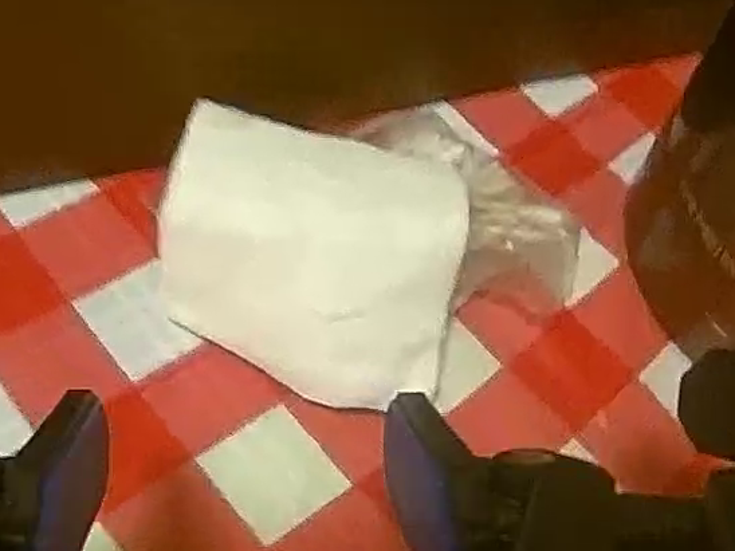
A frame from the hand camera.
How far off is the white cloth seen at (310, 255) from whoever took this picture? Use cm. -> 23.7
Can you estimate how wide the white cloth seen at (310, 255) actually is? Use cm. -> 7.4
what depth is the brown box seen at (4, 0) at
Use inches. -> 8.5
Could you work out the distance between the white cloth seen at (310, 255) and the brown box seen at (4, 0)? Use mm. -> 92
